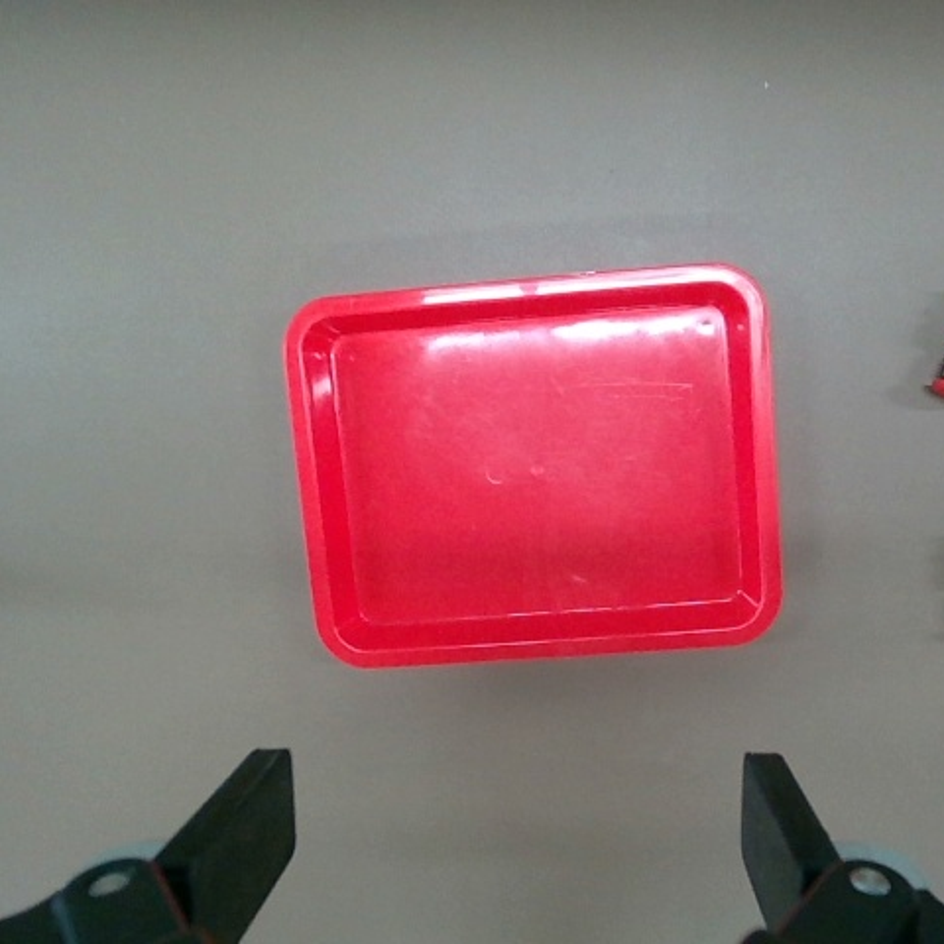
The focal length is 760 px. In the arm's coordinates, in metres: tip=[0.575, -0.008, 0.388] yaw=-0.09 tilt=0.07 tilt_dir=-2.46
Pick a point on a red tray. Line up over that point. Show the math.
Red tray: at (537, 457)
Spot straight below the gripper: (582, 492)
Error right in the picture ≈ -0.031 m
Error up in the picture ≈ 0.026 m
Picture right, in the arm's axes = (cos(yaw), sin(yaw)) = (cos(-0.09), sin(-0.09)) = (0.996, -0.090)
Picture up, in the arm's axes = (-sin(yaw), cos(yaw)) = (0.090, 0.996)
Move = error right * picture right + error up * picture up = -0.031 * (0.996, -0.090) + 0.026 * (0.090, 0.996) = (-0.029, 0.029) m
New position = tip + move = (0.575, -0.008) + (-0.029, 0.029) = (0.546, 0.021) m
Distance to move = sqrt((-0.029)^2 + 0.029^2) = 0.041 m
Lined up to begin with (within 0.02 m)? 0.041 >= 0.02, so no
